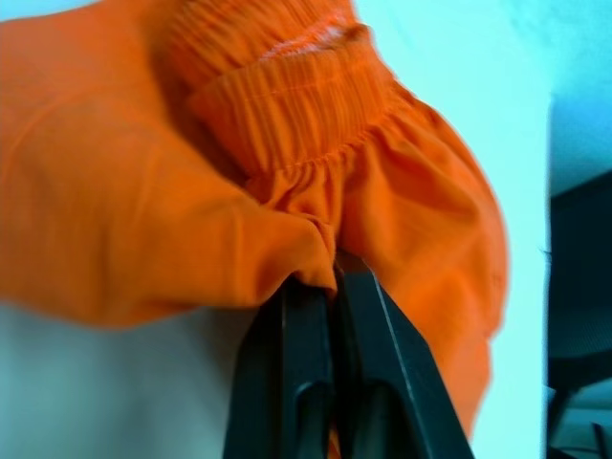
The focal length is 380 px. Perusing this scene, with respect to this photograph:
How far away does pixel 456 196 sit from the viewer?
11.3 cm

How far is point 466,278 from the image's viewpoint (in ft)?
0.376

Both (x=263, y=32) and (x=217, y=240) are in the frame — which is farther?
(x=263, y=32)

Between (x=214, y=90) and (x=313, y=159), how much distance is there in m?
0.029

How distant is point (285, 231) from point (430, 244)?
0.052 metres

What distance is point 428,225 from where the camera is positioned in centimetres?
10.8

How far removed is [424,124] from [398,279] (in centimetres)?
6.1

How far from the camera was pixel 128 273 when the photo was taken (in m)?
0.064

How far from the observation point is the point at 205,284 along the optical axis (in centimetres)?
6.5

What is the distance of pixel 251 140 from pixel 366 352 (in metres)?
0.054

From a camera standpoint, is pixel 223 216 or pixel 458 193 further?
pixel 458 193

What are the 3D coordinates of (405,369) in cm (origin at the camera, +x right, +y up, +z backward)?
(1.7, -2.2, -6.0)

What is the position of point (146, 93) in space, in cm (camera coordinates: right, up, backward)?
(-3.7, 3.3, -8.9)

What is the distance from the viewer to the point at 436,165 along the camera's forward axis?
0.116m

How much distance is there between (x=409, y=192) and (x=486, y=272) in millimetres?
37

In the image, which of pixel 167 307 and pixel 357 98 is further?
pixel 357 98

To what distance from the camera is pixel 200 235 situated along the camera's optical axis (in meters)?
0.066

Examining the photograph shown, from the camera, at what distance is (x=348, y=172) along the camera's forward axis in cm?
10.3

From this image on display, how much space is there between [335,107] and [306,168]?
0.060ft

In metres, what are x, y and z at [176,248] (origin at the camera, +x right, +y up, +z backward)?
(-0.021, -0.003, -0.064)

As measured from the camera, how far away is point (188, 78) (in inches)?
3.60
